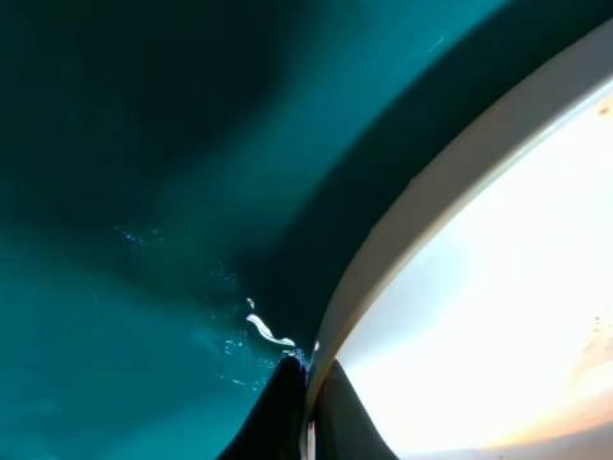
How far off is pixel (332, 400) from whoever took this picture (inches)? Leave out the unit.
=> 2.8
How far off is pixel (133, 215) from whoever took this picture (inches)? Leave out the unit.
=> 2.9
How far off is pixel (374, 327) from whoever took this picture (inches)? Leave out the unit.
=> 3.8
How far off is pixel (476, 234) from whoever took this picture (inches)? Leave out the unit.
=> 3.3
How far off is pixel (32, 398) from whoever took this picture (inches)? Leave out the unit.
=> 3.9
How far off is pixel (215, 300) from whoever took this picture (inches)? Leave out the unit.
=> 3.5
